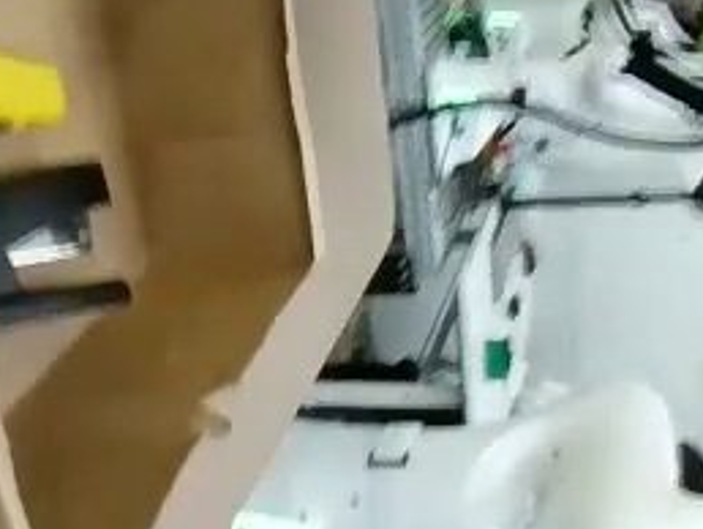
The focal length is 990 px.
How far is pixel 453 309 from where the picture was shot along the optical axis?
1925mm

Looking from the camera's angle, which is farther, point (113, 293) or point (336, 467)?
point (336, 467)

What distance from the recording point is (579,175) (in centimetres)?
277.7

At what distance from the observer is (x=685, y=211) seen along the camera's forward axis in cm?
323.0

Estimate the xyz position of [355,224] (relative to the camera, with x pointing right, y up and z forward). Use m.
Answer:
(0.003, 0.031, 0.770)

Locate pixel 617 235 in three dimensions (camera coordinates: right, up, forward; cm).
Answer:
(91.8, 10.1, 333.2)

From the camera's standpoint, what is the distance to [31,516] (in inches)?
10.78

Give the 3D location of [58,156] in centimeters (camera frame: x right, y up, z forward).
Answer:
(-11.4, 4.2, 37.2)

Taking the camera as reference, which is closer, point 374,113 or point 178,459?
point 178,459

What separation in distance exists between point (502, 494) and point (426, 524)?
0.066 m

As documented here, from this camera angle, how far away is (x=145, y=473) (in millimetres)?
288

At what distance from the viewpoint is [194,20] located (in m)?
0.394

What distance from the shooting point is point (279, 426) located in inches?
23.78

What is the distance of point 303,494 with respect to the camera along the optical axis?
790 millimetres

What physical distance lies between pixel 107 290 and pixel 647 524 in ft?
1.585

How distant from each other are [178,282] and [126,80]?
0.090m

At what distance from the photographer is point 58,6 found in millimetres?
367

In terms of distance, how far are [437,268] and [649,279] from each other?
171.9cm

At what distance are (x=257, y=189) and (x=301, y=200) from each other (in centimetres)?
1.9

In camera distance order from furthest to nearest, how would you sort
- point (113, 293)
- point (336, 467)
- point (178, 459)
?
point (336, 467), point (113, 293), point (178, 459)

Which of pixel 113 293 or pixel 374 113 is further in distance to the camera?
pixel 374 113

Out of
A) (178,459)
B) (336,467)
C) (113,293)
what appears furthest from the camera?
(336,467)

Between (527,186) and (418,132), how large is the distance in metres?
0.815
